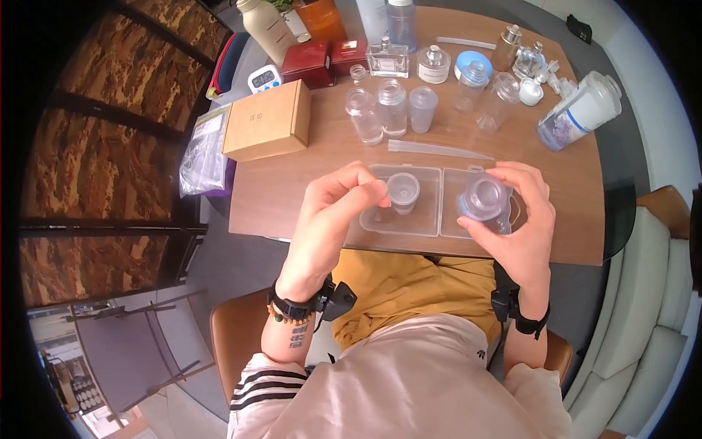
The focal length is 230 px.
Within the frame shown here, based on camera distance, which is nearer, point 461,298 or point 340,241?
point 340,241

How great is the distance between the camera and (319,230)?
0.610 feet

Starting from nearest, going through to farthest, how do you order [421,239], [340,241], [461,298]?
[340,241] < [421,239] < [461,298]

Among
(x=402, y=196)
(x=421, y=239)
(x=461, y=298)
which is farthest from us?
(x=461, y=298)

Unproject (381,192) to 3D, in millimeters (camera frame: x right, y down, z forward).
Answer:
(15, -42, 198)

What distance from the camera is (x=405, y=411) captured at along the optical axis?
0.206m

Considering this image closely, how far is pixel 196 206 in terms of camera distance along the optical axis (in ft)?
3.352

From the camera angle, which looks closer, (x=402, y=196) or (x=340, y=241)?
(x=340, y=241)

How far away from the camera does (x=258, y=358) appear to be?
1.050 ft

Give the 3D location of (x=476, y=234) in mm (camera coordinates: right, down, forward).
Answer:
(123, -7, 226)

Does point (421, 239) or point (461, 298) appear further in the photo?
point (461, 298)

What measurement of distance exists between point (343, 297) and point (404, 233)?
0.124 meters

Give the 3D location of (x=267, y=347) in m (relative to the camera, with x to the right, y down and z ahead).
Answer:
(-0.162, 0.177, 0.318)

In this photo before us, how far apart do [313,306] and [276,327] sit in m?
0.088

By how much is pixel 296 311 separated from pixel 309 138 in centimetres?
26.8

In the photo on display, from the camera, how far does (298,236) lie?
0.201 meters

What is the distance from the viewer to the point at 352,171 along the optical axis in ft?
0.684

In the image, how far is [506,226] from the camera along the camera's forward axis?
0.279 meters

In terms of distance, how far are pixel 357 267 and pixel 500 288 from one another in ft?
0.940

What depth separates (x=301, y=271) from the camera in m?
0.204

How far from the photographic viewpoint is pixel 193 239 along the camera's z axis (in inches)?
41.66

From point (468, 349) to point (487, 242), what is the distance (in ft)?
1.015

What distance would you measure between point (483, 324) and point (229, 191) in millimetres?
615
